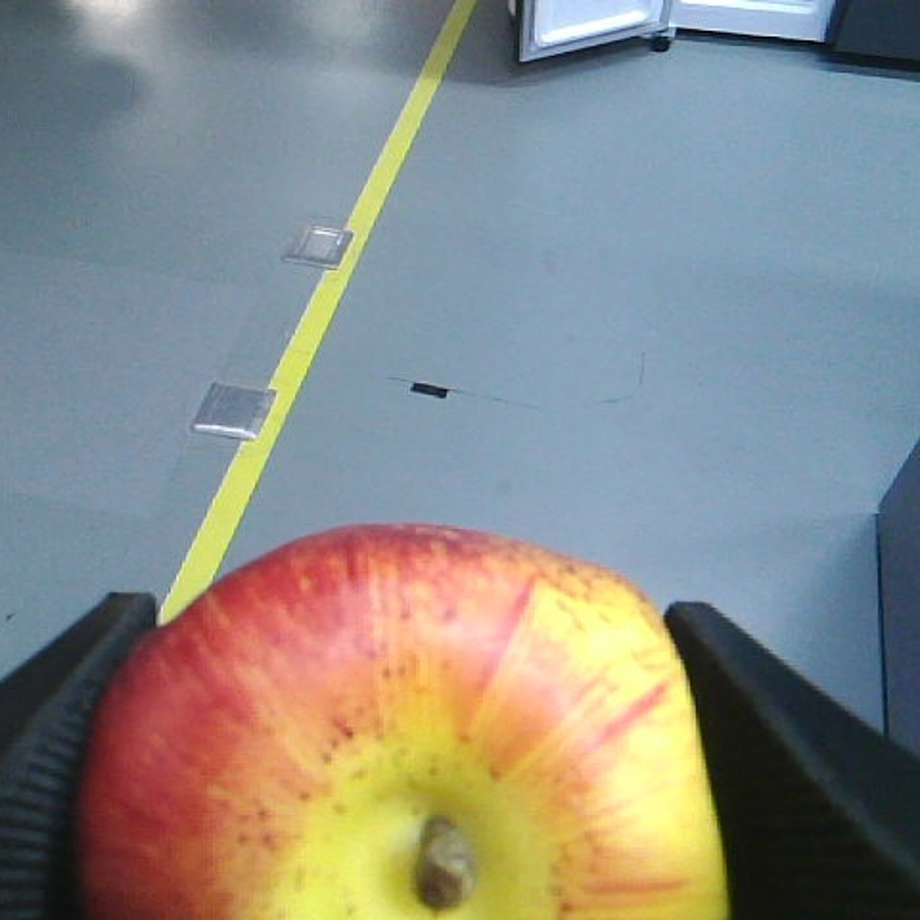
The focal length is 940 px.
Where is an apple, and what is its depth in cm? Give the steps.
Location: (401, 719)
Endpoints: (94, 722), (694, 722)
Size in the image = 694 − 94 = 600 px
Physical size ≈ 6.4 cm
Distance from the camera = focal length × physical size / size in the image = 940 × 6.4 / 600 = 10.0 cm
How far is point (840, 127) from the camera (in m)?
2.072
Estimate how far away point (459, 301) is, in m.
1.775
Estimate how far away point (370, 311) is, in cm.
177.0
